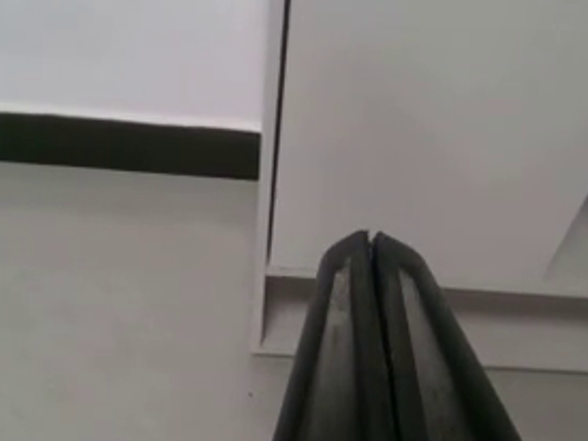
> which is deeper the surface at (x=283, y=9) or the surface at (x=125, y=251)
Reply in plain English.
Probably the surface at (x=125, y=251).
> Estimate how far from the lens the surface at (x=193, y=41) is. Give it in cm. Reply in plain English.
It's about 79.8 centimeters away.
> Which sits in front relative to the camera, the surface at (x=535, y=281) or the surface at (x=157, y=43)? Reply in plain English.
Should be the surface at (x=535, y=281).
